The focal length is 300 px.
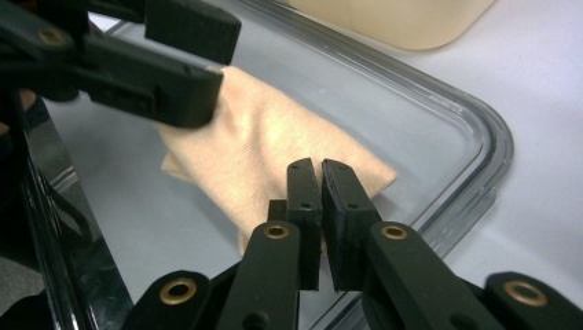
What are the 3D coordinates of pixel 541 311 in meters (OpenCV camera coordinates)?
(0.040, 0.023, 0.047)

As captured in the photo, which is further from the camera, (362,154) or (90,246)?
(90,246)

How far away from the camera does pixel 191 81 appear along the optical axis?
0.266 ft

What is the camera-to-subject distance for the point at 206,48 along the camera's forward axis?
0.457 feet

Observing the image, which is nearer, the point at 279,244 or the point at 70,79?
the point at 279,244

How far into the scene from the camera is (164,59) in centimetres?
8.0

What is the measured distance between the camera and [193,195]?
0.494 ft

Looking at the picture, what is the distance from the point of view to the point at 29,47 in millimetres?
78

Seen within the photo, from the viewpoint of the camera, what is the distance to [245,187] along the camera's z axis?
94mm

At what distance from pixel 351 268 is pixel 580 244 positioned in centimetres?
8.9

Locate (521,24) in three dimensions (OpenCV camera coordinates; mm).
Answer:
(123, -75, 158)

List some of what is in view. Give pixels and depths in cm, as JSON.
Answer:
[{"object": "cloth", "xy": [261, 145], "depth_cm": 9.6}]

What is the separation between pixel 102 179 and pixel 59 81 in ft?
0.33

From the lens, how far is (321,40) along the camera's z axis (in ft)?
0.62

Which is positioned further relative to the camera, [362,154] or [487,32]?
[487,32]

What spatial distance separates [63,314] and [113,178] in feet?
0.23

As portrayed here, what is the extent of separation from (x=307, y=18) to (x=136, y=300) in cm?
19.0

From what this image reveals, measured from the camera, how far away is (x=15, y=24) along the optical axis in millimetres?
80
